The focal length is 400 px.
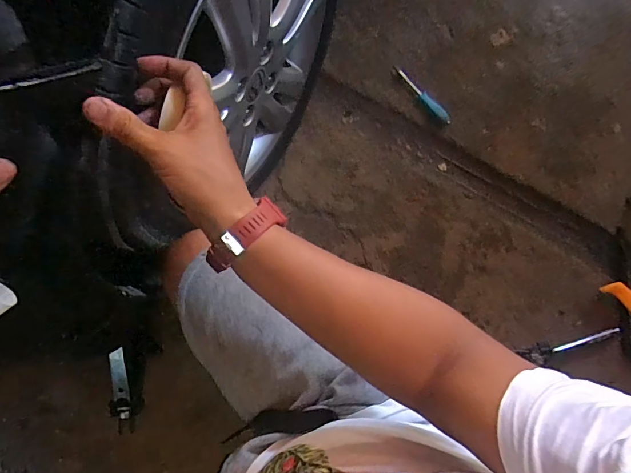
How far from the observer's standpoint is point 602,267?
0.824 meters

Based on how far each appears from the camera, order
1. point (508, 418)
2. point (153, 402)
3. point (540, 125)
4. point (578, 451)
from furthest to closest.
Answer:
point (540, 125), point (153, 402), point (508, 418), point (578, 451)

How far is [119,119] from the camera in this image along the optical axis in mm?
301

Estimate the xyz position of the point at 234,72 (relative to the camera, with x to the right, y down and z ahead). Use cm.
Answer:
(-10.9, -22.1, 53.5)

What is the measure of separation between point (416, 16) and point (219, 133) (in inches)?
31.54

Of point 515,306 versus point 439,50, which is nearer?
point 515,306

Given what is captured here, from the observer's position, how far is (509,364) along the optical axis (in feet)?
0.970

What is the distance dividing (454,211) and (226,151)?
0.652m

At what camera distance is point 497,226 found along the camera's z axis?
86.4 centimetres

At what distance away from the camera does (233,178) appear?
33.4 centimetres

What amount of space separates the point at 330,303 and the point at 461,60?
836mm

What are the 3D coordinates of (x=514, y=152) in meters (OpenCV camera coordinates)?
(0.460, -0.194, 0.920)

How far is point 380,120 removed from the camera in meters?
0.916

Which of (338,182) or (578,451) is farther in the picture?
(338,182)

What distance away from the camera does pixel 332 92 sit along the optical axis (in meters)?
0.922

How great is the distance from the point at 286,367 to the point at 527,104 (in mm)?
797

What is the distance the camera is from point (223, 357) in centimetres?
52.6

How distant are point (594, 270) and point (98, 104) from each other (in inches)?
36.38

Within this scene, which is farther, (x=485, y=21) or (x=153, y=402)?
(x=485, y=21)

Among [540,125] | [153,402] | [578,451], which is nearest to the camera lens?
[578,451]

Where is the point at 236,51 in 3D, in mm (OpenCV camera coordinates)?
(-102, -239, 514)

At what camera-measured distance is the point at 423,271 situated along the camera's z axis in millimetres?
850

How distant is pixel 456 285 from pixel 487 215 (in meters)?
0.172
